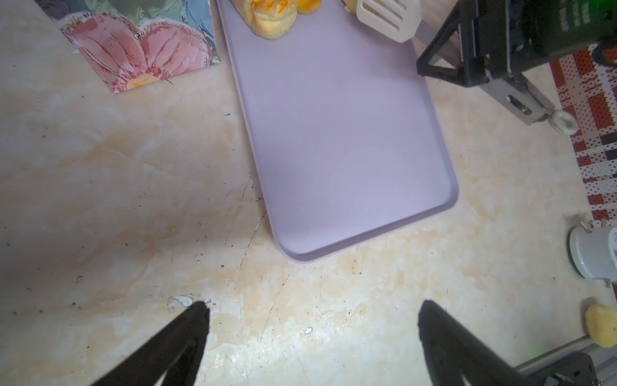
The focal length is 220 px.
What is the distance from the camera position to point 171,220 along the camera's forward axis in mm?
209

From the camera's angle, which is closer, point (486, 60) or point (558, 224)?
point (486, 60)

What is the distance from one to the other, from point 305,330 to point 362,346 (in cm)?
7.0

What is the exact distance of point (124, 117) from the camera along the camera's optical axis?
213mm

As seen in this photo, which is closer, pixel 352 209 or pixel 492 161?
pixel 352 209

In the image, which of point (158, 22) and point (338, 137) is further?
point (338, 137)

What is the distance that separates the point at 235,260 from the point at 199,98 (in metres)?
0.17

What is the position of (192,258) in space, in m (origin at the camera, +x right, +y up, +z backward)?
(-0.117, -0.061, -0.209)

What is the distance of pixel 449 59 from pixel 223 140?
0.826ft

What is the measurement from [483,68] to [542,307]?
14.45 inches

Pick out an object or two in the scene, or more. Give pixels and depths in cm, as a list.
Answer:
- tabletop (100,201): 19.6 cm
- lavender tray (334,150): 27.1 cm

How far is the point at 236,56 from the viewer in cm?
25.4

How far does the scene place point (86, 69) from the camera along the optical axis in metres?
0.21

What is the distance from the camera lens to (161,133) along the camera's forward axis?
0.22 meters

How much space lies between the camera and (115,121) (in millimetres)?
210

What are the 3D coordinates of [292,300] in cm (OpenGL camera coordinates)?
(-2.2, -10.9, -22.9)

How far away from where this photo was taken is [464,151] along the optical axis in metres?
0.34

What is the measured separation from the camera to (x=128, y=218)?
0.656ft
